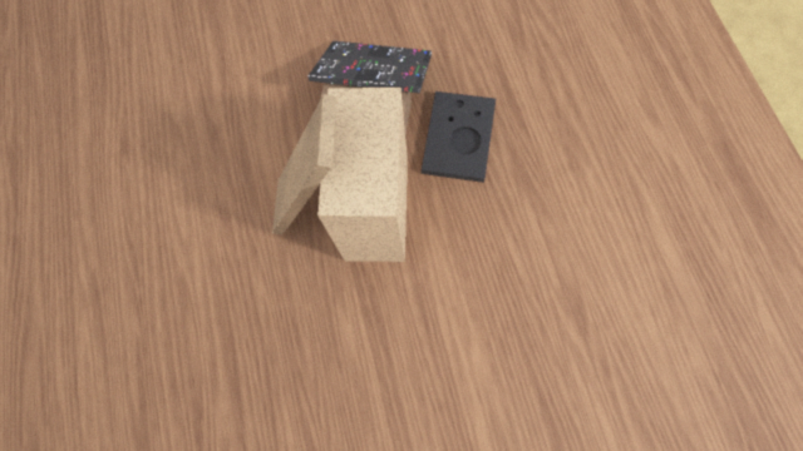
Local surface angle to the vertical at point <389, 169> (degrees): 90
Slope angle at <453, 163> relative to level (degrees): 0
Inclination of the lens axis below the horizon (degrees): 71
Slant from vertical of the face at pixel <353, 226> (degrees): 0
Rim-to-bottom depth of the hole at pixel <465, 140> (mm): 5
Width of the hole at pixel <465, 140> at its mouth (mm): 32
